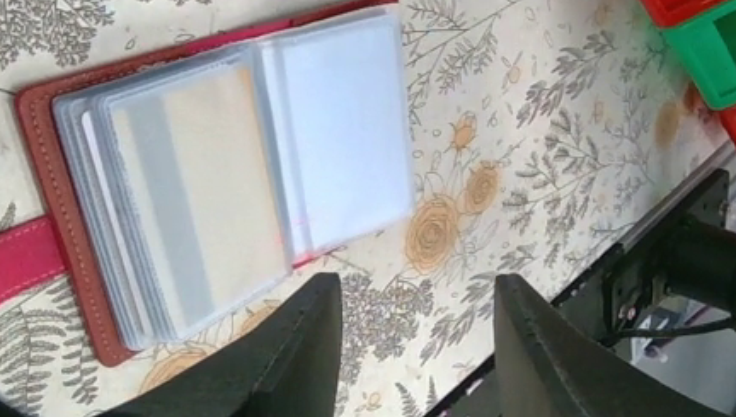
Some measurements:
Operator: Hey, which is nearer the camera, the spot at pixel (128, 67) or the spot at pixel (488, 176)?
Robot: spot at pixel (128, 67)
Operator: Distance of the spot at pixel (343, 278) from the lens? (Unit: m)
Robot: 0.346
Operator: Check which of the spot at pixel (404, 412) and the spot at pixel (109, 198) is farther from the camera.
Robot: spot at pixel (404, 412)
